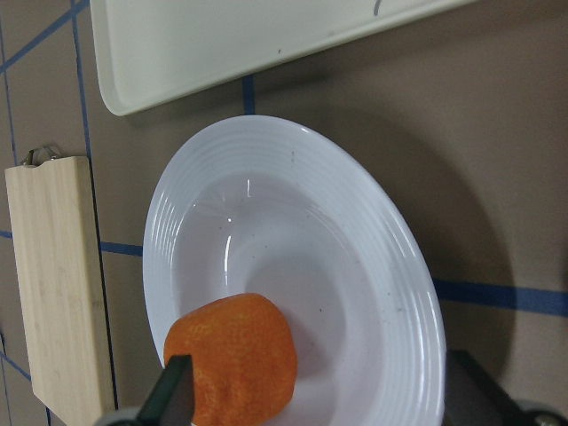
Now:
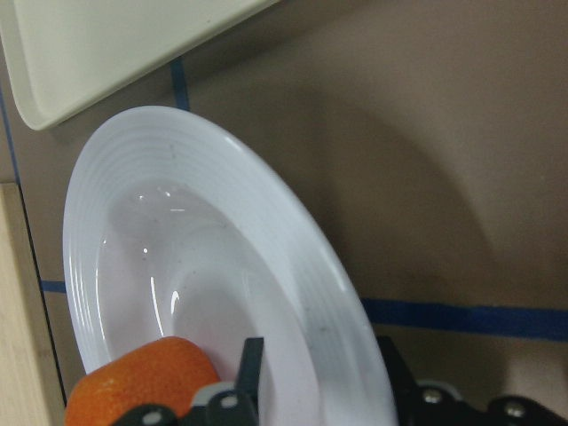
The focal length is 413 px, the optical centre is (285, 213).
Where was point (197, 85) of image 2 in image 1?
[263, 98]
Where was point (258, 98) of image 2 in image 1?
[312, 115]
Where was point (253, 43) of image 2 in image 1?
[313, 73]
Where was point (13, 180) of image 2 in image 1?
[85, 154]
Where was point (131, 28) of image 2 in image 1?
[213, 46]
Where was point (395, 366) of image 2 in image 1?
on the gripper
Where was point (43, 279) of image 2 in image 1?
[102, 240]
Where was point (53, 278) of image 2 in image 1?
[112, 240]
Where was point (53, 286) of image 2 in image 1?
[111, 247]
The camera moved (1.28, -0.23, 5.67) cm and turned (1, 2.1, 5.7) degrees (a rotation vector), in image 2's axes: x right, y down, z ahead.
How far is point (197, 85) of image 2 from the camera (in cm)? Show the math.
Same point in image 1: (263, 98)
Lens distortion: small
Without the rotation = (263, 98) rotated by (-1, -2.1, -5.7) degrees = (237, 109)
Parallax in x = 237 - 197 = 40 px
Pixels from centre = 237 - 285 = -48 px
Depth = (focal length * move right - pixels from centre * move ahead) / parallax = (413 * 1.28 - (-48) * 5.67) / 40 = (528.64 - (-272.16)) / 40 = 800.8 / 40 = 20.0 cm
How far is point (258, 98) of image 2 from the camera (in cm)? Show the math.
Same point in image 1: (312, 115)
Lens distortion: small
Without the rotation = (312, 115) rotated by (-1, -2.1, -5.7) degrees = (287, 121)
Parallax in x = 287 - 258 = 29 px
Pixels from centre = 287 - 285 = 2 px
Depth = (focal length * move right - pixels from centre * move ahead) / parallax = (413 * 1.28 - 2 * 5.67) / 29 = (528.64 - 11.34) / 29 = 517.3 / 29 = 17.8 cm
